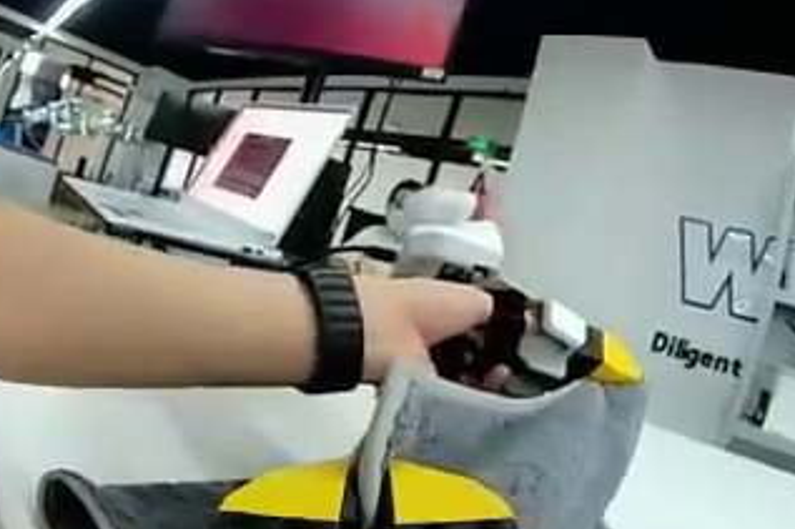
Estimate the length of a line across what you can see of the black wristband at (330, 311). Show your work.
True size: about 6.3 cm
Edges: (328, 268), (334, 393)
Apparent size = sqrt((334 - 328)^2 + (393 - 268)^2) = 125 px
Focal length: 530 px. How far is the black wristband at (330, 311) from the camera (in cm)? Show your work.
Depth = focal length * true size / apparent size = 530 * 6.3 / 125 = 26.7 cm
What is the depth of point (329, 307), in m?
0.25
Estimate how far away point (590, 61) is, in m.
2.86
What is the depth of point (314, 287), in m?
0.26
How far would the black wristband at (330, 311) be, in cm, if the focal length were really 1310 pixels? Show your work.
Depth = focal length * true size / apparent size = 1310 * 6.3 / 125 = 66.0 cm
